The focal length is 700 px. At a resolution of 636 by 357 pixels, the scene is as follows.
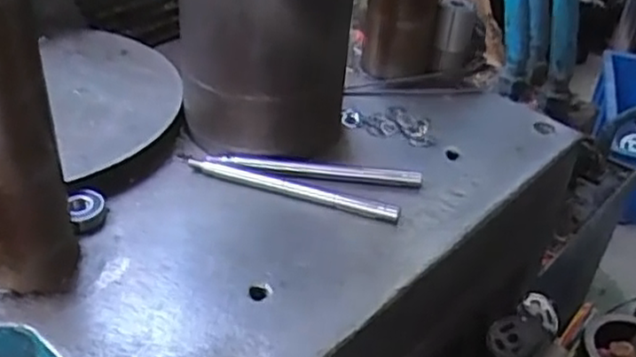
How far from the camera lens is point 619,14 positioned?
176.0 centimetres

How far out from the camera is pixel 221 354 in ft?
1.313

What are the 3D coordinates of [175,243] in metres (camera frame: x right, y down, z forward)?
(-0.097, 0.044, 0.473)

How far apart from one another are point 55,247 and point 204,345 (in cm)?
11.4

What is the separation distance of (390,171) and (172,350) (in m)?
0.224

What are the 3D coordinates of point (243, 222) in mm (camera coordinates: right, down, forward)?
(-53, 32, 502)

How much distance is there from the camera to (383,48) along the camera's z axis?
0.659 m

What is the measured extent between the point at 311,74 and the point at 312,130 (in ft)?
0.170

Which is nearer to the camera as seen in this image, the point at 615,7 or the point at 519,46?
the point at 519,46

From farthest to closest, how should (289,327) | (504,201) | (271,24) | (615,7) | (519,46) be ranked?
(615,7) → (519,46) → (504,201) → (271,24) → (289,327)

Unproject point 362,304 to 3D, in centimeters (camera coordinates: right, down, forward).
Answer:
(2.8, 7.9, 44.1)

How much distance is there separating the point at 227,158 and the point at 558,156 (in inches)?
10.82

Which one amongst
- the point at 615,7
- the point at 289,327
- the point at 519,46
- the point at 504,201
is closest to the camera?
the point at 289,327

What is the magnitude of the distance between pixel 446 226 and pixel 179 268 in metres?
0.191

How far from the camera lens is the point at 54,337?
1.317 feet

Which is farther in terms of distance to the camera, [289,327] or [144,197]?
[144,197]

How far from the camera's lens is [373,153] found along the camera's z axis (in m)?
0.564

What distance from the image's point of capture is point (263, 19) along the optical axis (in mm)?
484

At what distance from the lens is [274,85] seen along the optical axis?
20.06 inches

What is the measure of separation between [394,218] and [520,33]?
381 millimetres

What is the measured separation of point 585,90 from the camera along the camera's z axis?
171.6 cm

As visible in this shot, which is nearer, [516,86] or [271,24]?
[271,24]

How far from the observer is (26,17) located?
35.7cm
